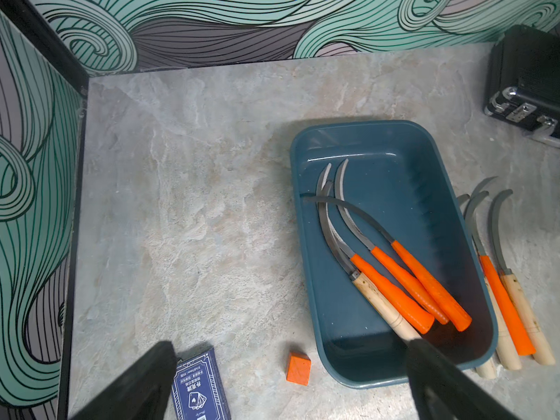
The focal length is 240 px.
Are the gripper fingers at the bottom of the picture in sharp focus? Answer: No, the dark fingers along the bottom edge look blurry.
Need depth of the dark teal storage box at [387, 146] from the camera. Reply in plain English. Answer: 43.3 centimetres, roughly.
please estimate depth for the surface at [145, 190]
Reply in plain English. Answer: Around 41.6 centimetres.
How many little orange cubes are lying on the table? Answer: Just one.
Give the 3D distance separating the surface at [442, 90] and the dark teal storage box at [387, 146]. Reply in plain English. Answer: Approximately 21.5 centimetres.
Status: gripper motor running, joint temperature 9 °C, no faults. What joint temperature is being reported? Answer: 9 °C
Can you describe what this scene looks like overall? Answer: A stone-patterned surface holds a dark teal tray containing curved-bladed tools with orange and wooden handles, and more of these tools lie to its right. A blue card box and a small orange block sit near the bottom, and a black case is in the upper right corner. Wavy green and grey patterned material runs along the top and left sides.
